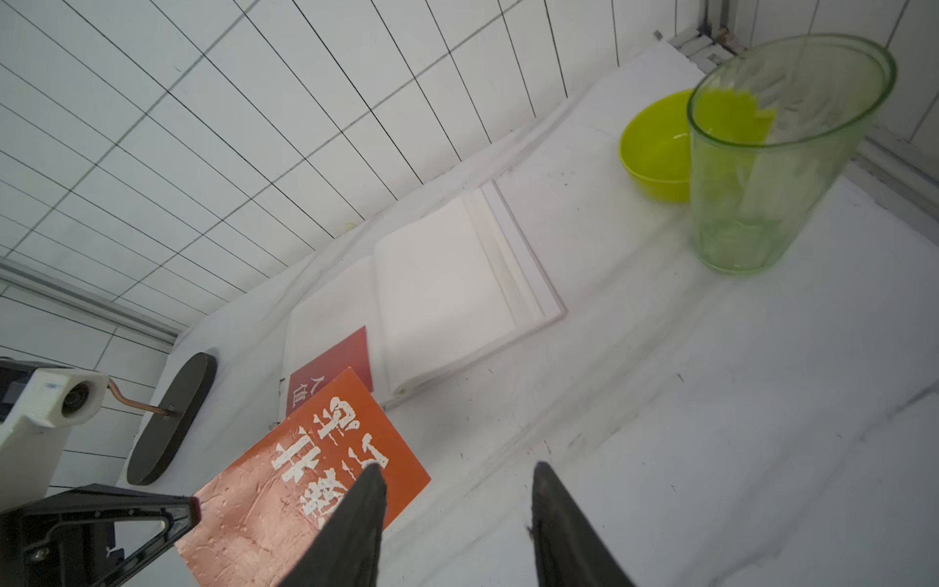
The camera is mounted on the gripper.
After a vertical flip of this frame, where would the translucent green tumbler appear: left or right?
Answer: Right
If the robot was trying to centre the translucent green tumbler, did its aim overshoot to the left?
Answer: Yes
